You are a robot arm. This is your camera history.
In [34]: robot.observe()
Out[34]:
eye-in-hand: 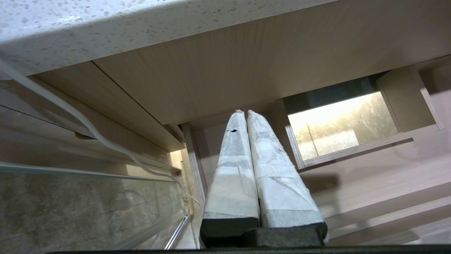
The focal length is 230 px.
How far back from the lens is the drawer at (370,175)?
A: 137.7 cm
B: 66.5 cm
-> B
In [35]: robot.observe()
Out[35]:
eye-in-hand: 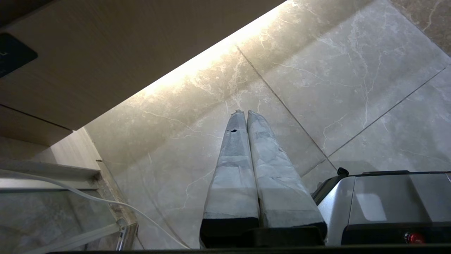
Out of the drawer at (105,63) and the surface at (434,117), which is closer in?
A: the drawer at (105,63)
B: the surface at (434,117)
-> A
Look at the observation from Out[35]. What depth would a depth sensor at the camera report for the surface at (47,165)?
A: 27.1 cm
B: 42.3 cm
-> B
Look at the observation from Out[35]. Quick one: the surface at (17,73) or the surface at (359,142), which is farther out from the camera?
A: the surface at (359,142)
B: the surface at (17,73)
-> A
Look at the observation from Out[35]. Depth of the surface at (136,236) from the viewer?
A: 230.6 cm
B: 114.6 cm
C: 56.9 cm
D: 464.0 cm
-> C
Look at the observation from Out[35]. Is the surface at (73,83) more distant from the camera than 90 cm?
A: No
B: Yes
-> A
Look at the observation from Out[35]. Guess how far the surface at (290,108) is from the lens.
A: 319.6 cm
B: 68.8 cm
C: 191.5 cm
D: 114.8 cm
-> B
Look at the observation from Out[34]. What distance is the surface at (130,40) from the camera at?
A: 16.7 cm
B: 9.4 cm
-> A
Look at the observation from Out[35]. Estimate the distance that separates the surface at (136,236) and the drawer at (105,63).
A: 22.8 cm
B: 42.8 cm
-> B
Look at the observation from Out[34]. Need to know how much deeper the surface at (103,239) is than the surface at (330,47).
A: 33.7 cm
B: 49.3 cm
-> B
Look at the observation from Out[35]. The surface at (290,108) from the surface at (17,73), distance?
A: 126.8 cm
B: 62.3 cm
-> B
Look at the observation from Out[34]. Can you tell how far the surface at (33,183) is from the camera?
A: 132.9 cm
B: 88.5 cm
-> B
